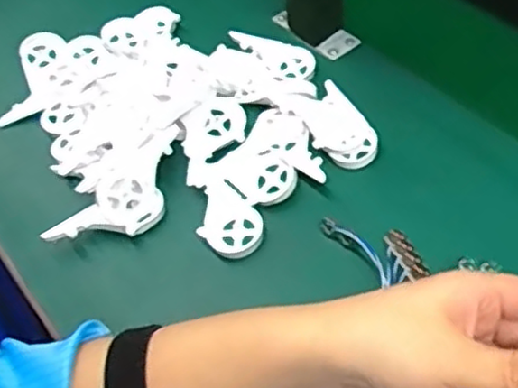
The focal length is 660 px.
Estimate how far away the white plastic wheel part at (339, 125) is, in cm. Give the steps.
Endpoints: (303, 97), (365, 167)
Actual size ≈ 8.5 cm
Size in pixels = sqrt((365 - 303)^2 + (167 - 97)^2) = 94 px
Distance = focal length * actual size / size in pixels = 660 * 8.5 / 94 = 59.7 cm
